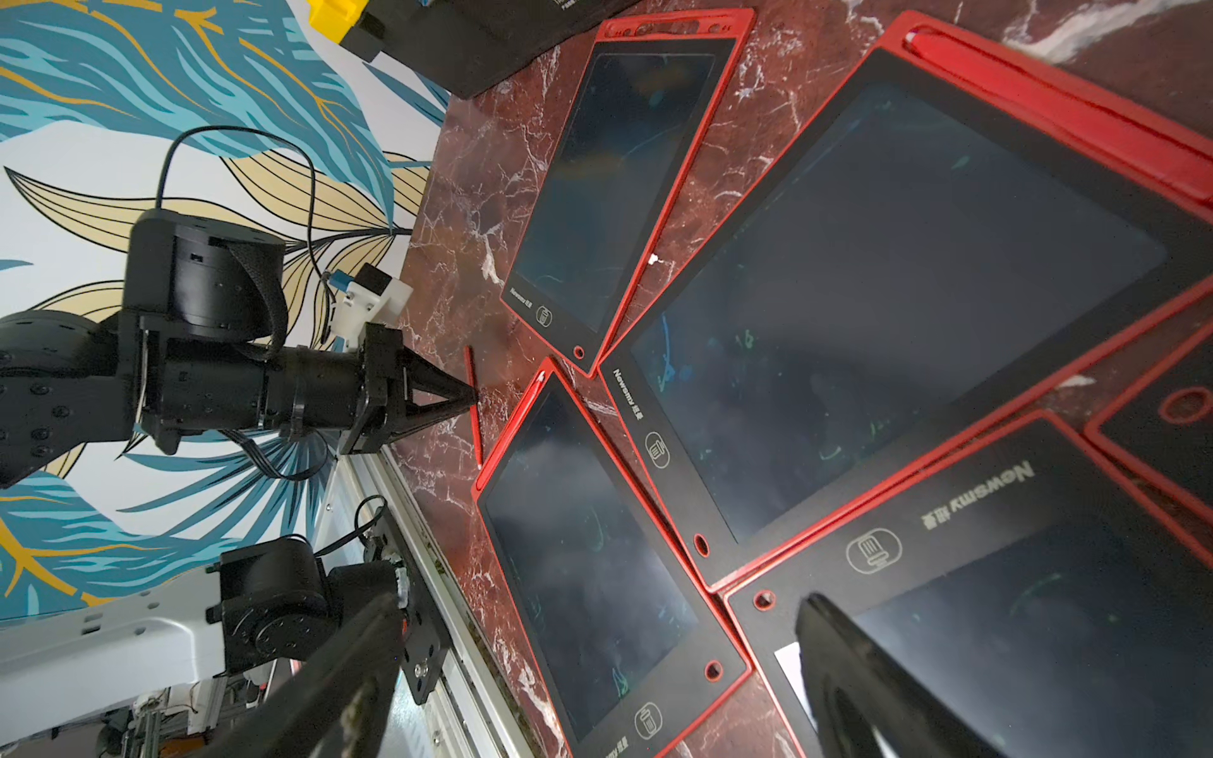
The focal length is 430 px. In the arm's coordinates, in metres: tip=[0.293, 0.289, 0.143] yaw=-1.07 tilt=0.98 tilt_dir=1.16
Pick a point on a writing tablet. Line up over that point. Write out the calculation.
Writing tablet: at (642, 661)
Where the gripper would land: (798, 555)
Gap right in the picture ~ -0.091 m
Gap up in the picture ~ -0.061 m
Picture right, in the arm's axes = (cos(yaw), sin(yaw)) = (cos(-1.07), sin(-1.07)) = (0.480, -0.877)
Picture up, in the arm's axes = (-sin(yaw), cos(yaw)) = (0.877, 0.480)
Move = gap right * picture right + gap up * picture up = -0.091 * (0.480, -0.877) + (-0.061) * (0.877, 0.480) = (-0.097, 0.051) m
New position = tip + move = (0.293, 0.289) + (-0.097, 0.051) = (0.196, 0.340) m
Distance to move = sqrt((-0.097)**2 + 0.051**2) = 0.110 m
Lined up already (within 0.02 m)? 0.110 >= 0.02, so no
